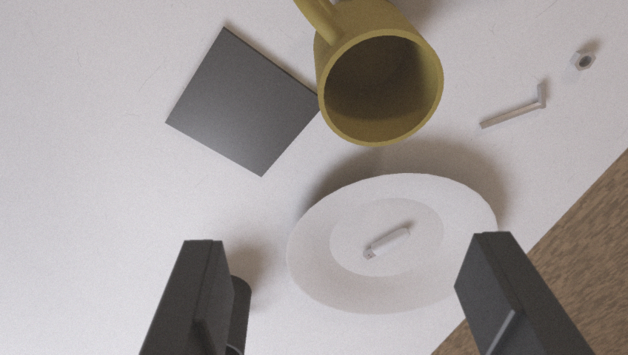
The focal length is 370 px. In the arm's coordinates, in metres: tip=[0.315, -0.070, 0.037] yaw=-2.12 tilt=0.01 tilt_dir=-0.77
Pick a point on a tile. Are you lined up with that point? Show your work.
Tile: pixel (243, 105)
Spot straight below the gripper: (323, 83)
Offset right in the image ≈ -0.056 m
Offset up in the image ≈ -0.047 m
Image right, in the arm's axes = (cos(yaw), sin(yaw)) = (cos(-2.12), sin(-2.12)) = (-0.522, -0.853)
Image up, in the arm's axes = (-sin(yaw), cos(yaw)) = (0.853, -0.522)
Move = offset right * image right + offset up * image up = -0.056 * (-0.522, -0.853) + (-0.047) * (0.853, -0.522) = (-0.011, 0.072) m
Target = tip + move = (0.315, -0.070) + (-0.011, 0.072) = (0.304, 0.002) m
Distance to move = sqrt((-0.011)^2 + 0.072^2) = 0.073 m
Lined up (within 0.02 m)? 0.073 >= 0.02, so no
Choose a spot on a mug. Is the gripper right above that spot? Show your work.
Mug: pixel (372, 71)
Spot straight below the gripper: (323, 83)
Offset right in the image ≈ 0.040 m
Offset up in the image ≈ -0.023 m (measured parallel to the ground, though from here the point appears above the landing spot)
Image right, in the arm's axes = (cos(yaw), sin(yaw)) = (cos(-2.12), sin(-2.12)) = (-0.522, -0.853)
Image up, in the arm's axes = (-sin(yaw), cos(yaw)) = (0.853, -0.522)
Move = offset right * image right + offset up * image up = 0.040 * (-0.522, -0.853) + (-0.023) * (0.853, -0.522) = (-0.040, -0.022) m
Target = tip + move = (0.315, -0.070) + (-0.040, -0.022) = (0.275, -0.092) m
Distance to move = sqrt((-0.040)^2 + (-0.022)^2) = 0.046 m
Lined up (within 0.02 m)? 0.046 >= 0.02, so no
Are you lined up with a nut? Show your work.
Nut: pixel (586, 61)
Spot straight below the gripper: (323, 83)
Offset right in the image ≈ 0.195 m
Offset up in the image ≈ -0.019 m (measured parallel to the ground, though from here the point appears above the landing spot)
Image right, in the arm's axes = (cos(yaw), sin(yaw)) = (cos(-2.12), sin(-2.12)) = (-0.522, -0.853)
Image up, in the arm's axes = (-sin(yaw), cos(yaw)) = (0.853, -0.522)
Move = offset right * image right + offset up * image up = 0.195 * (-0.522, -0.853) + (-0.019) * (0.853, -0.522) = (-0.118, -0.156) m
Target = tip + move = (0.315, -0.070) + (-0.118, -0.156) = (0.197, -0.226) m
Distance to move = sqrt((-0.118)^2 + (-0.156)^2) = 0.196 m
Lined up (within 0.02 m)? 0.196 >= 0.02, so no
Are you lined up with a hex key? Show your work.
Hex key: pixel (519, 111)
Spot straight below the gripper: (323, 83)
Offset right in the image ≈ 0.157 m
Offset up in the image ≈ -0.057 m
Image right, in the arm's axes = (cos(yaw), sin(yaw)) = (cos(-2.12), sin(-2.12)) = (-0.522, -0.853)
Image up, in the arm's axes = (-sin(yaw), cos(yaw)) = (0.853, -0.522)
Move = offset right * image right + offset up * image up = 0.157 * (-0.522, -0.853) + (-0.057) * (0.853, -0.522) = (-0.131, -0.104) m
Target = tip + move = (0.315, -0.070) + (-0.131, -0.104) = (0.184, -0.174) m
Distance to move = sqrt((-0.131)^2 + (-0.104)^2) = 0.167 m
Lined up (within 0.02 m)? 0.167 >= 0.02, so no
